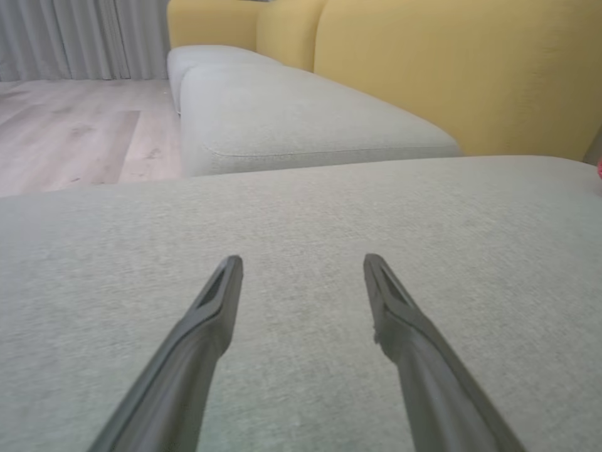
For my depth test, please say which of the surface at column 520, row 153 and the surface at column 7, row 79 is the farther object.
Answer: The surface at column 7, row 79.
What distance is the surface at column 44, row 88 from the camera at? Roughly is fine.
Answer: 242 centimeters.
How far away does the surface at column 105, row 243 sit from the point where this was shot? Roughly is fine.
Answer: 20 centimeters.
